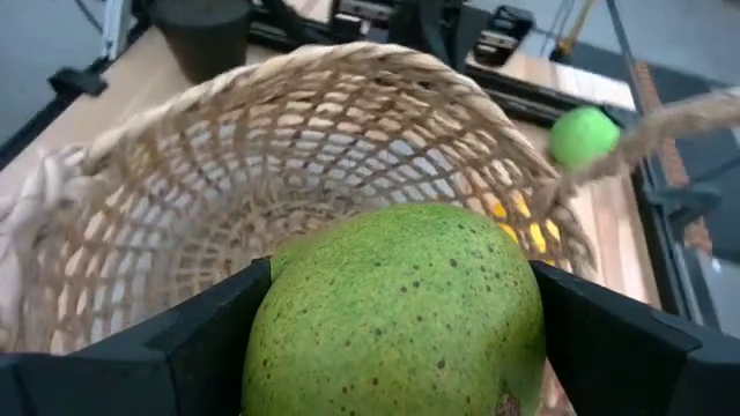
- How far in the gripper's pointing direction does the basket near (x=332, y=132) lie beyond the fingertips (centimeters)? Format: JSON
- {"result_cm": 25.3}
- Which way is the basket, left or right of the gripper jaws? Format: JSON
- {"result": "left"}
